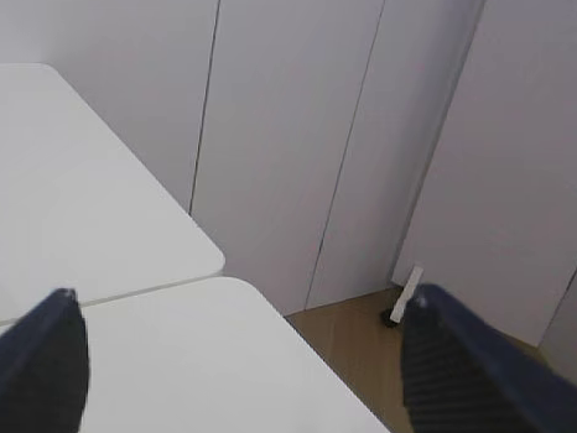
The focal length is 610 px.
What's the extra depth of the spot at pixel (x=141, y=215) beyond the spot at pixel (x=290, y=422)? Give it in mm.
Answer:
190
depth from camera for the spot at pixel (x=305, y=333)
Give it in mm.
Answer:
1580
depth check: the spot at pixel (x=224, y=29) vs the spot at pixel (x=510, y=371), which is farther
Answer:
spot at pixel (x=224, y=29)
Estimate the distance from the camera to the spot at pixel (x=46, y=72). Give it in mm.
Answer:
911
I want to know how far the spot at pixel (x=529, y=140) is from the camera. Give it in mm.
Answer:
1415
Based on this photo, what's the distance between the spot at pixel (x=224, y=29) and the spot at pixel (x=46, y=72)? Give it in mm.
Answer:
345
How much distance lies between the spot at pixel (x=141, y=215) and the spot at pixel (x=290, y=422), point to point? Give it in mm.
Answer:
274
